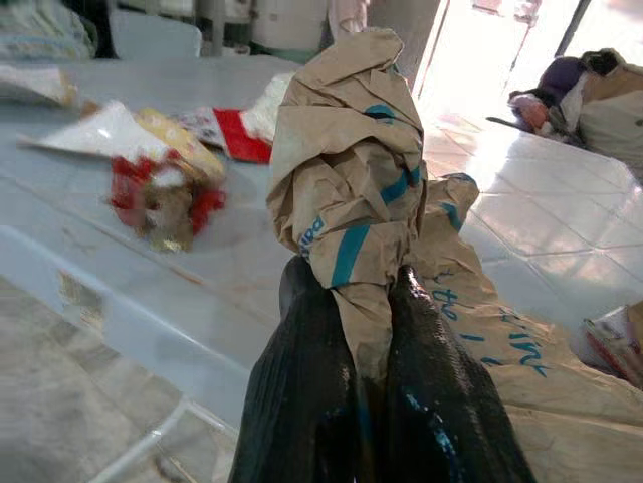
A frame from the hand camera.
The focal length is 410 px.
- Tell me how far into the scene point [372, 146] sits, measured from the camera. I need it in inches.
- ~3.4in.
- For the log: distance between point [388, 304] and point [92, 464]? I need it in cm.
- ~96.5cm.
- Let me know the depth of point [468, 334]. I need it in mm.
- ~104mm.
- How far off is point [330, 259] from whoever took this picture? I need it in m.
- ~0.072m.
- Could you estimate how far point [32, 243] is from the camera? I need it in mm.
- ~218mm.
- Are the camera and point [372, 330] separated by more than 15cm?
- Nope.
